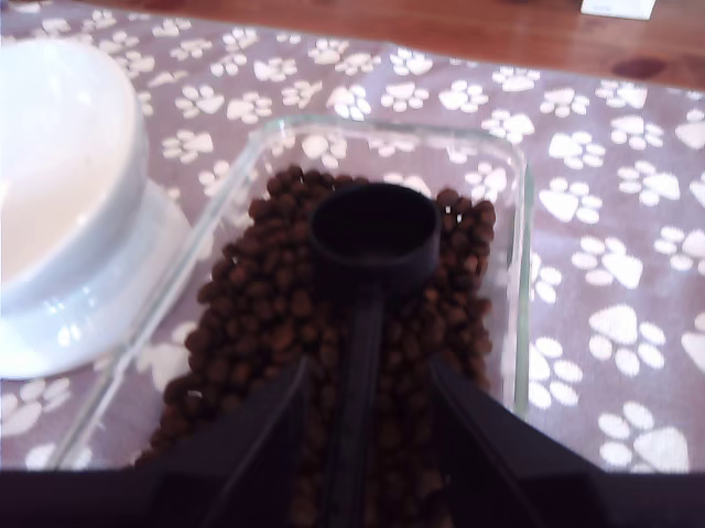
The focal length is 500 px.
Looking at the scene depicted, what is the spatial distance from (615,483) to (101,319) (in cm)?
20.8

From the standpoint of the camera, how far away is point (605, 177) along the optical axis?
0.278 metres

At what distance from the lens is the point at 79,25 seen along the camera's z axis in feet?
1.416

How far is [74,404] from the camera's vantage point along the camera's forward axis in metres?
0.203

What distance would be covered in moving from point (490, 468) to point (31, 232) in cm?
21.9

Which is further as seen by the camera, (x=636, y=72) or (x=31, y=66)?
(x=636, y=72)

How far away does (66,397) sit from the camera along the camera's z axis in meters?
0.206

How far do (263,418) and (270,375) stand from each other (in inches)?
2.77

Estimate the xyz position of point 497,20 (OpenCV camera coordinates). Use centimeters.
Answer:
(11.2, -20.2, 41.0)

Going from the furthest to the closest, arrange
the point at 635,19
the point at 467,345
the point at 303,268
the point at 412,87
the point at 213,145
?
the point at 635,19 > the point at 412,87 > the point at 213,145 > the point at 303,268 > the point at 467,345

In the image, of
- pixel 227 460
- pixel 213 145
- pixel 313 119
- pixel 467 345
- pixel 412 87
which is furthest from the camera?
pixel 412 87

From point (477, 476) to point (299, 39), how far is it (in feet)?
1.260

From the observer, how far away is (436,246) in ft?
0.539

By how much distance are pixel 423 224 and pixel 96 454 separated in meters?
0.149

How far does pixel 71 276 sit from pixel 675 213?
0.280 m

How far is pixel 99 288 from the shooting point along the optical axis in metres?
0.206

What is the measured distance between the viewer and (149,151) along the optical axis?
313mm

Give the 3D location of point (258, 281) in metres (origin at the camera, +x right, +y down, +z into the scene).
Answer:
(-0.037, 0.005, 0.183)

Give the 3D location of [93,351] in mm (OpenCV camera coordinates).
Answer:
(-114, 36, 215)

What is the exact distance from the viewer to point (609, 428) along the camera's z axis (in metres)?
0.188

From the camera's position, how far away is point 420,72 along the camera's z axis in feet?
1.175

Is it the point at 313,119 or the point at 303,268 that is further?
the point at 313,119

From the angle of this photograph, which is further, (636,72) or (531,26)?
(531,26)
